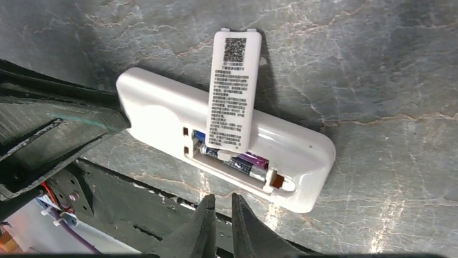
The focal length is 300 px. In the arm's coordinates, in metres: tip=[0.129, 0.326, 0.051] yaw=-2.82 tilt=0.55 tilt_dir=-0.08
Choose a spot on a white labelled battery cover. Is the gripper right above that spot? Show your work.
White labelled battery cover: at (237, 45)
Spot straight below the gripper: (239, 180)
Offset right in the image ≈ -0.012 m
Offset up in the image ≈ 0.065 m
Image right, in the arm's axes = (cos(yaw), sin(yaw)) = (cos(-2.82), sin(-2.82)) = (-0.949, -0.316)
Image up, in the arm's axes = (-sin(yaw), cos(yaw)) = (0.316, -0.949)
Move = offset right * image right + offset up * image up = -0.012 * (-0.949, -0.316) + 0.065 * (0.316, -0.949) = (0.032, -0.058) m
New position = tip + move = (0.129, 0.326) + (0.032, -0.058) = (0.161, 0.268) m
Length of the move = sqrt(0.032^2 + (-0.058)^2) = 0.066 m
Lined up (within 0.02 m)? 0.066 >= 0.02, so no
